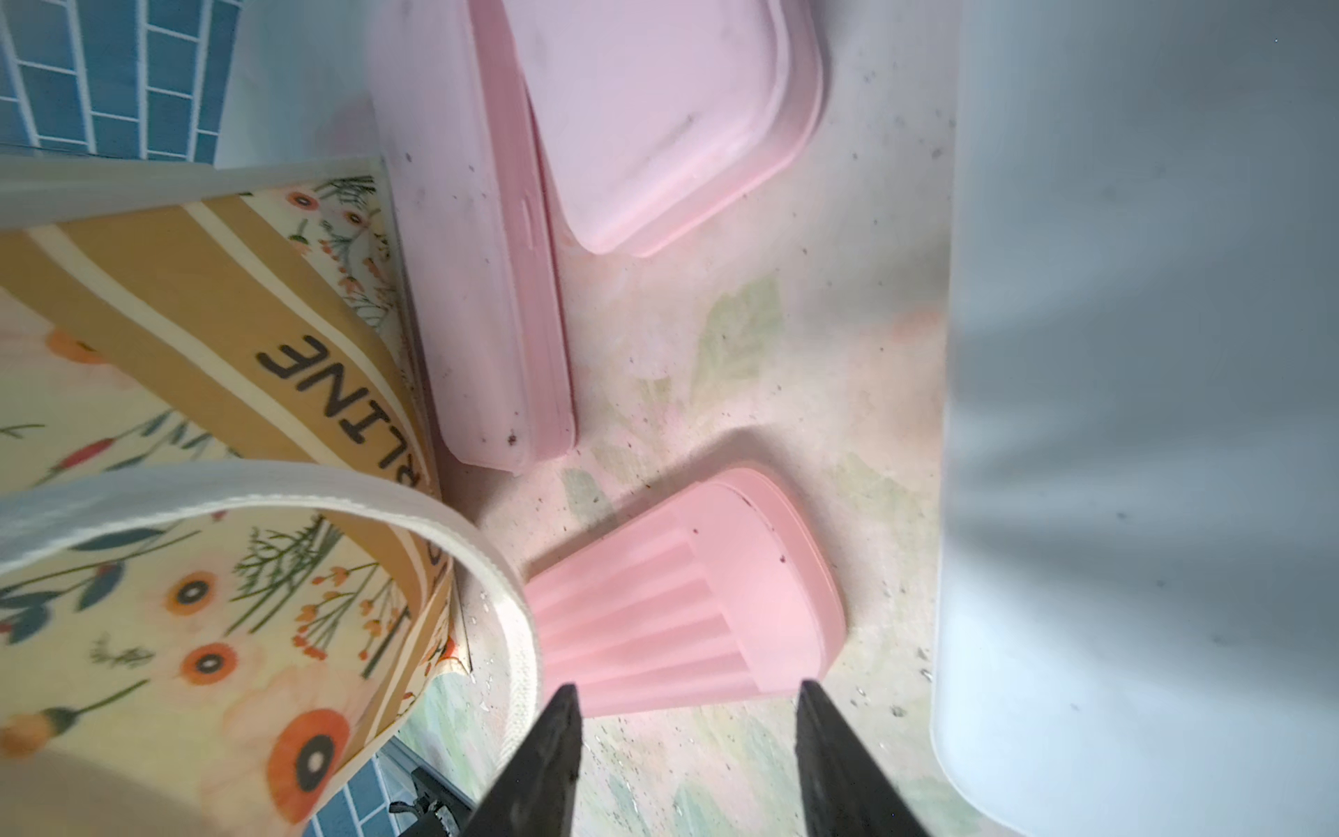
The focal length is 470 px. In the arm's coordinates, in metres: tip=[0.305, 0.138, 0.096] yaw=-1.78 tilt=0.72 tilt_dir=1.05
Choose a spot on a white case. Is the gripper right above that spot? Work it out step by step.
White case: pixel (1130, 436)
Spot straight below the gripper: (838, 542)
Offset right in the picture ≈ 0.060 m
Offset up in the picture ≈ 0.052 m
Picture right, in the arm's axes = (cos(yaw), sin(yaw)) = (cos(-1.78), sin(-1.78)) = (-0.208, -0.978)
Picture up, in the arm's axes = (-sin(yaw), cos(yaw)) = (0.978, -0.208)
Move = offset right × picture right + offset up × picture up = 0.060 × (-0.208, -0.978) + 0.052 × (0.978, -0.208) = (0.038, -0.069) m
Goal = tip + move = (0.305, 0.138) + (0.038, -0.069) = (0.343, 0.069) m
Length of the move = √(0.038² + (-0.069)²) = 0.079 m
Lined up (within 0.02 m)? 0.079 ≥ 0.02, so no
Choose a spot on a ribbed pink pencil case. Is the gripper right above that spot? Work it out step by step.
Ribbed pink pencil case: pixel (690, 616)
Spot straight below the gripper: (838, 542)
Offset right in the picture ≈ -0.048 m
Offset up in the picture ≈ -0.039 m
Picture right, in the arm's axes = (cos(yaw), sin(yaw)) = (cos(-1.78), sin(-1.78)) = (-0.208, -0.978)
Picture up, in the arm's axes = (-sin(yaw), cos(yaw)) = (0.978, -0.208)
Move = offset right × picture right + offset up × picture up = -0.048 × (-0.208, -0.978) + (-0.039) × (0.978, -0.208) = (-0.028, 0.055) m
Goal = tip + move = (0.305, 0.138) + (-0.028, 0.055) = (0.277, 0.193) m
Length of the move = √((-0.028)² + 0.055²) = 0.062 m
Lined up (within 0.02 m)? 0.062 ≥ 0.02, so no
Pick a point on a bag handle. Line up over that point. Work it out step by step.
Bag handle: pixel (326, 493)
Spot straight below the gripper: (838, 542)
Offset right in the picture ≈ -0.115 m
Offset up in the picture ≈ 0.020 m
Picture right, in the arm's axes = (cos(yaw), sin(yaw)) = (cos(-1.78), sin(-1.78)) = (-0.208, -0.978)
Picture up, in the arm's axes = (-sin(yaw), cos(yaw)) = (0.978, -0.208)
Move = offset right × picture right + offset up × picture up = -0.115 × (-0.208, -0.978) + 0.020 × (0.978, -0.208) = (0.043, 0.108) m
Goal = tip + move = (0.305, 0.138) + (0.043, 0.108) = (0.348, 0.246) m
Length of the move = √(0.043² + 0.108²) = 0.116 m
Lined up before the move (within 0.02 m)? 0.116 ≥ 0.02, so no
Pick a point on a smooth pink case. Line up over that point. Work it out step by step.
Smooth pink case: pixel (493, 291)
Spot straight below the gripper: (838, 542)
Offset right in the picture ≈ -0.143 m
Offset up in the picture ≈ 0.075 m
Picture right, in the arm's axes = (cos(yaw), sin(yaw)) = (cos(-1.78), sin(-1.78)) = (-0.208, -0.978)
Picture up, in the arm's axes = (-sin(yaw), cos(yaw)) = (0.978, -0.208)
Move = offset right × picture right + offset up × picture up = -0.143 × (-0.208, -0.978) + 0.075 × (0.978, -0.208) = (0.103, 0.124) m
Goal = tip + move = (0.305, 0.138) + (0.103, 0.124) = (0.408, 0.262) m
Length of the move = √(0.103² + 0.124²) = 0.161 m
Lined up before the move (within 0.02 m)? 0.161 ≥ 0.02, so no
